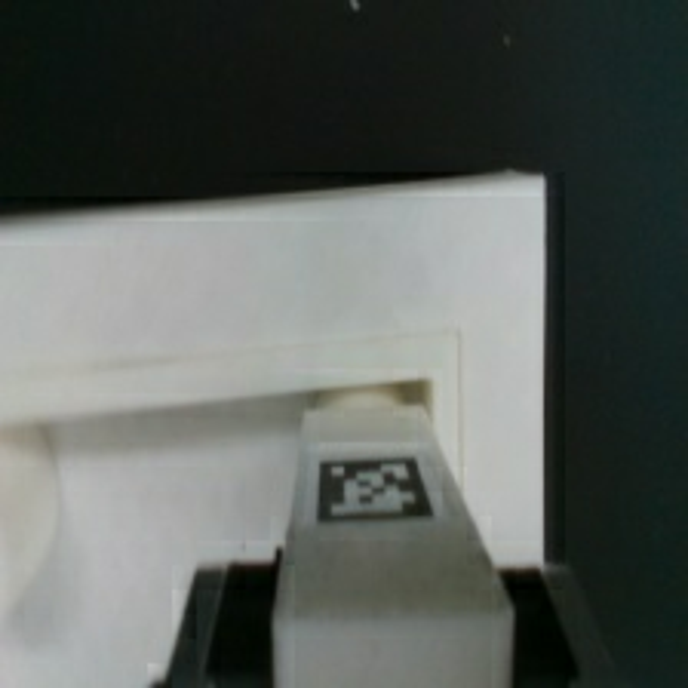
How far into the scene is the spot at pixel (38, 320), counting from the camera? Measured from the camera, the spot at pixel (38, 320) is 12 centimetres away.
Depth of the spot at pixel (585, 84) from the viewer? Looking through the camera, the spot at pixel (585, 84) is about 14 centimetres away.
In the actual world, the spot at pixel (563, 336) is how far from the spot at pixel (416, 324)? Measured in 3D, the distance from the spot at pixel (563, 336) to the spot at pixel (416, 324) is 6 centimetres.
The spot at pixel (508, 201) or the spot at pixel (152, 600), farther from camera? Measured from the camera, the farther of the spot at pixel (508, 201) and the spot at pixel (152, 600) is the spot at pixel (152, 600).
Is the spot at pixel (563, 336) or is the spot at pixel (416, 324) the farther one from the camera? Looking at the spot at pixel (563, 336) and the spot at pixel (416, 324), the one further back is the spot at pixel (563, 336).
